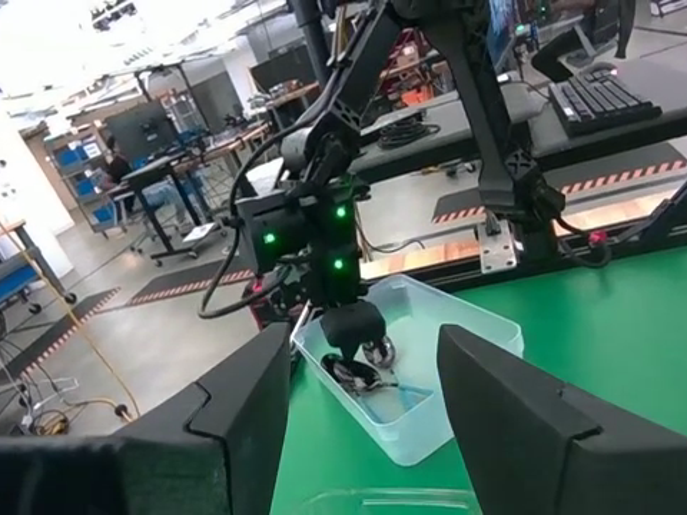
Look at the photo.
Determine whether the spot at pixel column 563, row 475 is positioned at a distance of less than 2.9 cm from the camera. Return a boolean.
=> False
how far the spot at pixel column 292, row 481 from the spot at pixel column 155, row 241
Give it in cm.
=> 508.3
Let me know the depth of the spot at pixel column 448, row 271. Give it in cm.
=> 76.0
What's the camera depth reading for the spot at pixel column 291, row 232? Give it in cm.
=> 46.5
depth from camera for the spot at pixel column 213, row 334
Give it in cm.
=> 290.8
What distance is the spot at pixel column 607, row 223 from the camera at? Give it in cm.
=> 70.7
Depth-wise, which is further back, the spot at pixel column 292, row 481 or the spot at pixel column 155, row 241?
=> spot at pixel column 155, row 241
